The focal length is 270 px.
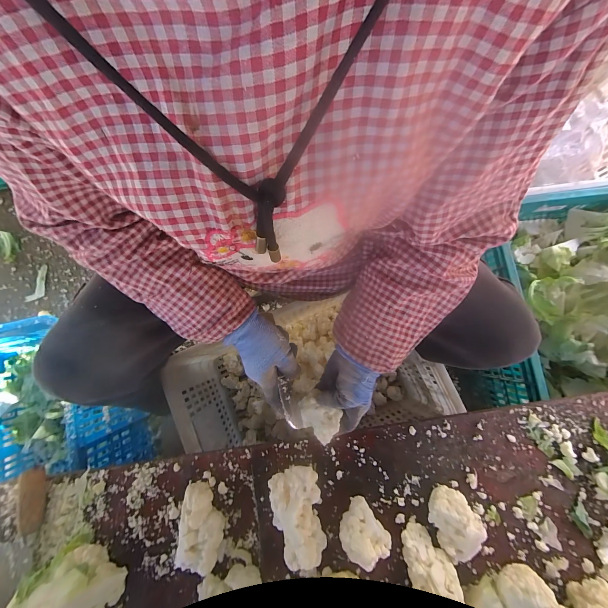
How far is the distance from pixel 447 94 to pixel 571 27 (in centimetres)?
5.5

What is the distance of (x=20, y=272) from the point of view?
2.665 feet

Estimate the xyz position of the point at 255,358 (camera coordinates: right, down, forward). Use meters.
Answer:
(-0.061, 0.068, 0.341)

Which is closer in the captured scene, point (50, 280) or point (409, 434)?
point (409, 434)

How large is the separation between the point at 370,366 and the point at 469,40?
288 millimetres

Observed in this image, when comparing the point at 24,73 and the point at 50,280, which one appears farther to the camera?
the point at 50,280

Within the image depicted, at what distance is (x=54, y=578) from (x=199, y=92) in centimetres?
53.5

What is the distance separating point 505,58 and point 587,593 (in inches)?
23.13

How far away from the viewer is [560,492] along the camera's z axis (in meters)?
0.394

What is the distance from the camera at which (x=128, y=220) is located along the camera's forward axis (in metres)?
0.276

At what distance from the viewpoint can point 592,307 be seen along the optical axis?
55.6cm

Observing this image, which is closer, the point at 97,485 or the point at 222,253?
the point at 222,253

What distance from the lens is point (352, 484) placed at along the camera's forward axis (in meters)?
0.396

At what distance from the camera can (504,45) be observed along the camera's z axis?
0.112 metres

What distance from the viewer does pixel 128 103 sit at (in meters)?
0.130

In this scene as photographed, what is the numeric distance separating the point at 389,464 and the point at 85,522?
450 mm

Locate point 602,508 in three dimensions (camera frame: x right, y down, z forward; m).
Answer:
(0.427, 0.293, 0.389)

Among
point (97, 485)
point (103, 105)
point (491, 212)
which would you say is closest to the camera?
point (103, 105)

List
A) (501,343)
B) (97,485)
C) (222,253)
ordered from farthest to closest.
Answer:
(97,485) > (501,343) > (222,253)

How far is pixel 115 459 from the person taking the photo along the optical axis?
0.586m

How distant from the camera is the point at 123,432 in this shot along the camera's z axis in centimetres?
63.5

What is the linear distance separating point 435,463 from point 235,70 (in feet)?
1.616

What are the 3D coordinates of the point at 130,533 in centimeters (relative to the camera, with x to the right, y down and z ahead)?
(-25.0, 33.1, 39.1)
